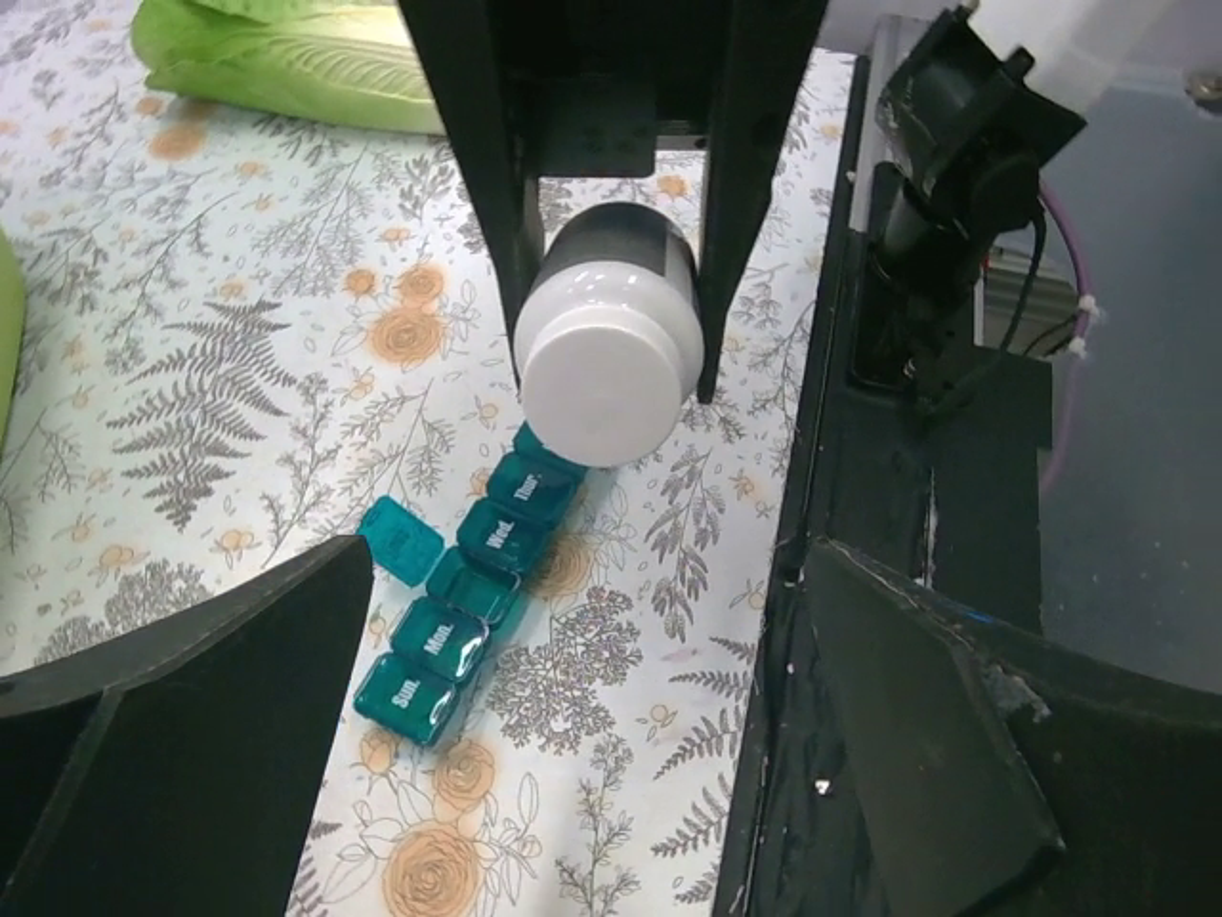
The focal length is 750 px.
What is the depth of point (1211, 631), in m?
0.359
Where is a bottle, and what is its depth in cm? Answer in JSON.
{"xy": [608, 342], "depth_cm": 17.1}
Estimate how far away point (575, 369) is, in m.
0.175
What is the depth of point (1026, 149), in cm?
35.1
